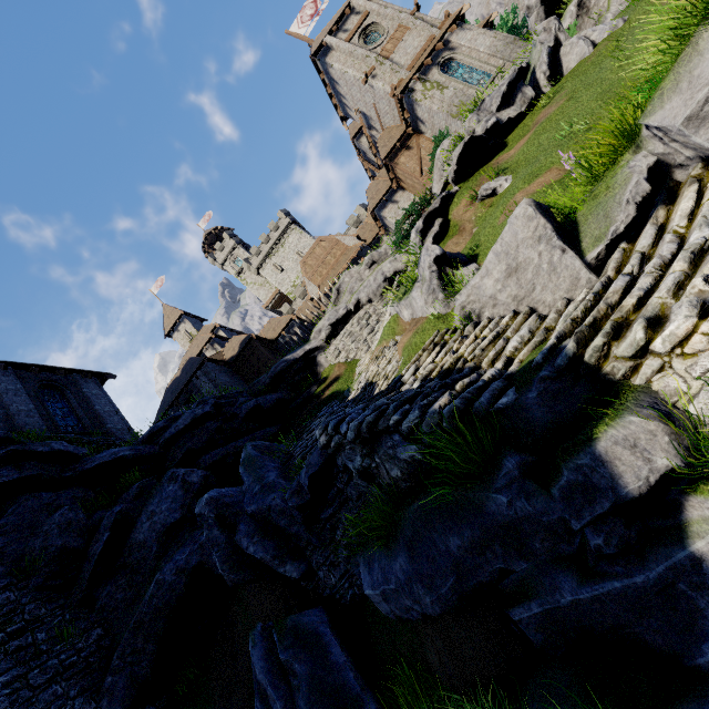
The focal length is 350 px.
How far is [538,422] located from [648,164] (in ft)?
14.1

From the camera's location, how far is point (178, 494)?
511 inches

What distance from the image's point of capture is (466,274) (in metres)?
9.20

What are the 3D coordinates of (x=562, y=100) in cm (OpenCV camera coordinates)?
(693, -848, 1183)

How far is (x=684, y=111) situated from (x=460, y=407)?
15.4 feet

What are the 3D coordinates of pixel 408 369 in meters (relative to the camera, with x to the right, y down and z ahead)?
(1.25, 0.35, 8.26)

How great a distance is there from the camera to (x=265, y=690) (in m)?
6.79

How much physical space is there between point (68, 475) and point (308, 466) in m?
12.6

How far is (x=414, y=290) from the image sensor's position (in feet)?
33.3

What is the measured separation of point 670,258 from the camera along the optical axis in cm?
422

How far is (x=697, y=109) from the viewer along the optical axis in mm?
4371

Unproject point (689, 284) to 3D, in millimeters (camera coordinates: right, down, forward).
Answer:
(3017, -633, 3191)

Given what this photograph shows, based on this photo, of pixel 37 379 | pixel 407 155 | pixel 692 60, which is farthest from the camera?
pixel 407 155

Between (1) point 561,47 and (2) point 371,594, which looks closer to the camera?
(2) point 371,594

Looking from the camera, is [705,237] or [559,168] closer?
[705,237]

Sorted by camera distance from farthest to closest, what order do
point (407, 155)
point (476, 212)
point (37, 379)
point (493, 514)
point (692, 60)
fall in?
1. point (407, 155)
2. point (37, 379)
3. point (476, 212)
4. point (692, 60)
5. point (493, 514)

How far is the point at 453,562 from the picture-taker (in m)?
3.86

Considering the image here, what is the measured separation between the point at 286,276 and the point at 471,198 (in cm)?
4766

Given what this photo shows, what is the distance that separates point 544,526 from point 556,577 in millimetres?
1065

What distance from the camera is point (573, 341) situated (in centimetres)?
380

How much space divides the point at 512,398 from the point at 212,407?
15.6 meters

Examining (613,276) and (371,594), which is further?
(371,594)

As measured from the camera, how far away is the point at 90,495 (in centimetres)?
1373
